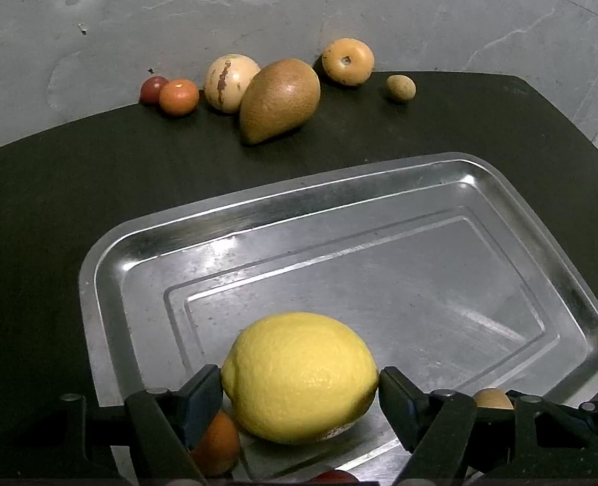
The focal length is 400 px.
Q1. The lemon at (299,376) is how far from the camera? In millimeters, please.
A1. about 137 mm

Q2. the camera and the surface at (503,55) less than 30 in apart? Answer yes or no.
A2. yes

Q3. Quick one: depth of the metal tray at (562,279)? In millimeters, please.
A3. about 250 mm

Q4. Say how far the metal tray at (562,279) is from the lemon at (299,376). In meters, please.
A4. about 0.226 m

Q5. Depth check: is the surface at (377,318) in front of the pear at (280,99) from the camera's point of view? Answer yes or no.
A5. yes

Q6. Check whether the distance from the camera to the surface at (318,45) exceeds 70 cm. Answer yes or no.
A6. no

